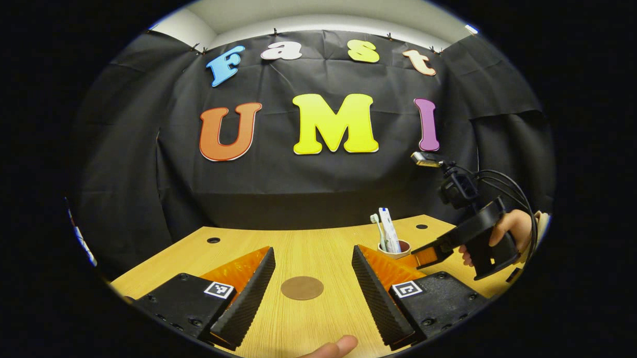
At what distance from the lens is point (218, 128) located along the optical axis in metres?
0.58

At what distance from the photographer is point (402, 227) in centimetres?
61.0

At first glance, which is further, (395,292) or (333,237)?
(333,237)

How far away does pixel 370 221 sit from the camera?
679 mm

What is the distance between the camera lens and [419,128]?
26.50 inches

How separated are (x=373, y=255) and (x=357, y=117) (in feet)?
2.13

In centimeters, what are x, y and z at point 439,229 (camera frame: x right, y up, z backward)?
(50.7, -23.7, -53.1)

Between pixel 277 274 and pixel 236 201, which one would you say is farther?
pixel 236 201

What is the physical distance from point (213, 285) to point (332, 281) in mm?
335

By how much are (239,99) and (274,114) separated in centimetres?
19.2

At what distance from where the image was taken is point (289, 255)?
1.460 feet

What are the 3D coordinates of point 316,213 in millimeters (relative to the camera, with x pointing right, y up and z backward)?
(-9, -158, -650)

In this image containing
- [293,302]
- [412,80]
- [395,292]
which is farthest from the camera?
[412,80]

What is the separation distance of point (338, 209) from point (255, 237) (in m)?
0.35

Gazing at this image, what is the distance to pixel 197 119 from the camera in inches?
21.88

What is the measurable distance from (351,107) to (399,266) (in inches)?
27.36

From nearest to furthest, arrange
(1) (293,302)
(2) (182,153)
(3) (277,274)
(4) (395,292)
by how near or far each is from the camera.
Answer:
1. (4) (395,292)
2. (1) (293,302)
3. (3) (277,274)
4. (2) (182,153)

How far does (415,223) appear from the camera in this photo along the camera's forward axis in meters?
0.64

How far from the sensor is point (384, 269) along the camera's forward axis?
0.327 ft

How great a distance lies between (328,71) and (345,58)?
0.17 meters

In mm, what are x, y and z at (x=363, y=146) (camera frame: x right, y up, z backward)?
(186, 151, -648)

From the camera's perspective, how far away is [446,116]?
2.234 ft

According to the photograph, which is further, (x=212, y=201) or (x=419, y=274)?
(x=212, y=201)
